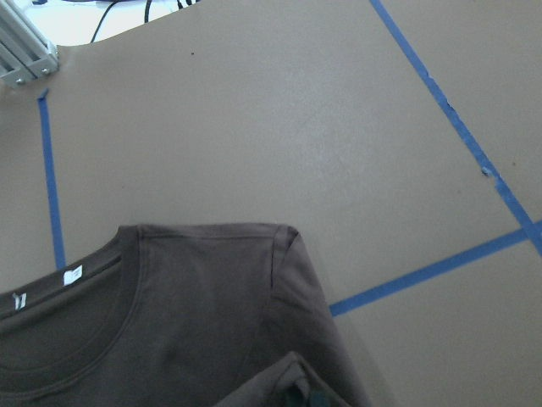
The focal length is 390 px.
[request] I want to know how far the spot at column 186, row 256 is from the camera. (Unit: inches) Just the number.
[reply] 14.1
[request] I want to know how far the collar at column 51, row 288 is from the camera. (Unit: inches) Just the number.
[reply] 14.3
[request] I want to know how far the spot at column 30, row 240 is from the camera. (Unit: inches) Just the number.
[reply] 15.3
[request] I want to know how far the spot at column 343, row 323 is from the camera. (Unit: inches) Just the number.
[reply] 12.3
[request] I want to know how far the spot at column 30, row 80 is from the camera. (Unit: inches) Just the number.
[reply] 18.3
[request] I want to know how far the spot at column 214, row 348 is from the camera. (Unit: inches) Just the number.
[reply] 12.6
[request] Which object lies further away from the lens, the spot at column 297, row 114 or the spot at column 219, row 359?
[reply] spot at column 297, row 114
